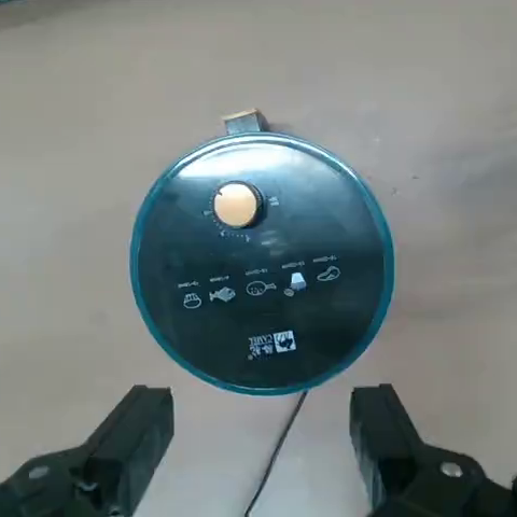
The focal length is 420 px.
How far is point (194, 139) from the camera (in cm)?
57.5
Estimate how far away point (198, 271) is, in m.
0.330
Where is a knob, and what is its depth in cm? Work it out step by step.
Pixel: (236, 199)
Endpoints: (216, 193), (257, 214)
Size in pixels = √((257 − 216)² + (214 − 193)²) = 46 px
Physical size ≈ 3.3 cm
Depth = focal length × physical size / size in pixels = 420 × 3.3 / 46 = 30.1 cm
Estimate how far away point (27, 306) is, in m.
0.639
